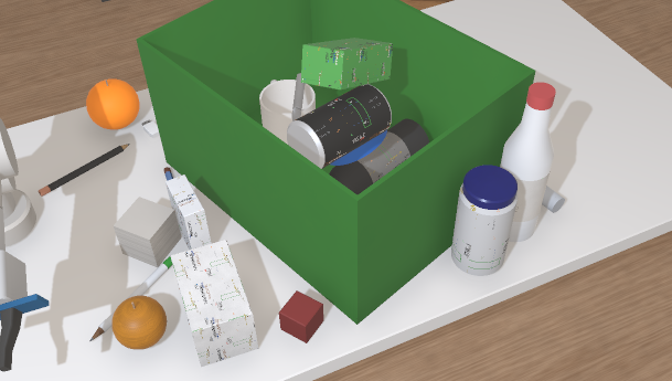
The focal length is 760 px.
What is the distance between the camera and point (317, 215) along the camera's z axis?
33.64 inches

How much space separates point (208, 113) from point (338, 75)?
16.6 cm

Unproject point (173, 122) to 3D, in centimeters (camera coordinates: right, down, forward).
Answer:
(-21.9, -9.2, 102.6)

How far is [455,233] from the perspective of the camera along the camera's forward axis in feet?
3.137

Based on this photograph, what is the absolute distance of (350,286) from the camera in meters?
0.887

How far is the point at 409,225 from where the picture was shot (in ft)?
2.914

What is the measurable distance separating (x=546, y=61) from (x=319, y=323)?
64.1cm

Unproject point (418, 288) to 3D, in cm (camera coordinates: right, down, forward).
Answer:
(10.4, 12.3, 96.4)

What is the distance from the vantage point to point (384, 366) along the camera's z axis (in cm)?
176.6

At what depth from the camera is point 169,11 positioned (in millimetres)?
2804

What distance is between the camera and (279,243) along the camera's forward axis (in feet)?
3.197

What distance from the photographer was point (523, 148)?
90.7 centimetres

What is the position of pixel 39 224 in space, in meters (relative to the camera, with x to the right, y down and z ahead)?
(-0.410, 0.047, 1.050)

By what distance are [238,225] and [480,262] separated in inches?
12.89

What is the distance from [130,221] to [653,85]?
0.841m

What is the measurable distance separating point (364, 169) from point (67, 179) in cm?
43.3

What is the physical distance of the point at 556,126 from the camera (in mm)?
1170

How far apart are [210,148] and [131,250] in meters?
0.168
